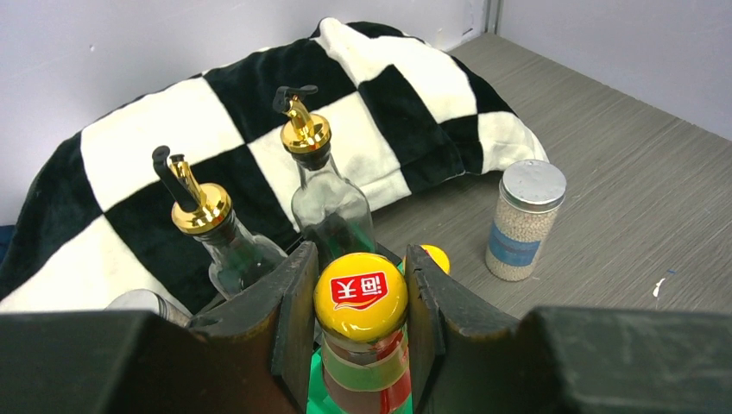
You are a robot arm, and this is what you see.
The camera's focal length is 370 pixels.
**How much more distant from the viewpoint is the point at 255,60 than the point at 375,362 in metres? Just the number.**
0.304

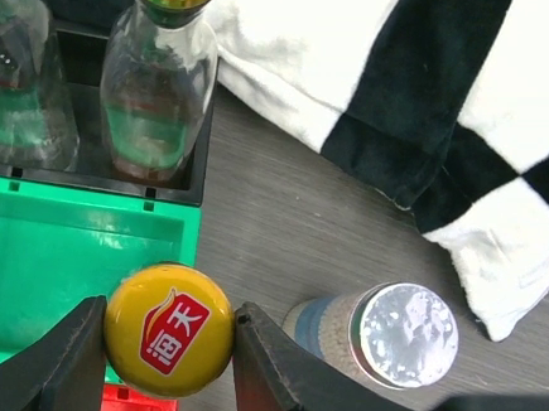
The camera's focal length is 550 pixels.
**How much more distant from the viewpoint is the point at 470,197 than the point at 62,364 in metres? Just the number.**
0.302

